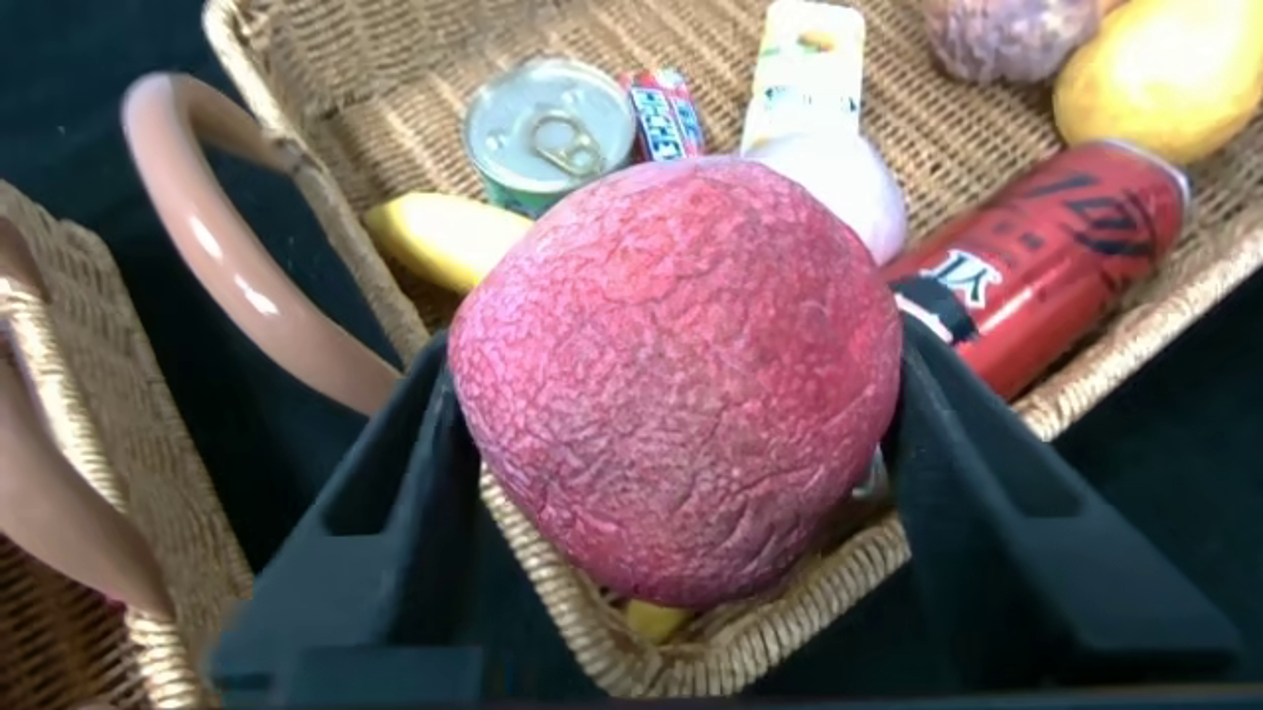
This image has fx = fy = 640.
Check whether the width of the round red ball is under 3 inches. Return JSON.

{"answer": true}

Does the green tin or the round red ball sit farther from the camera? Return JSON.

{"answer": "green tin"}

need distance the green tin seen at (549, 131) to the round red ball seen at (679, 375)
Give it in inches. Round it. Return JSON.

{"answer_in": 7}

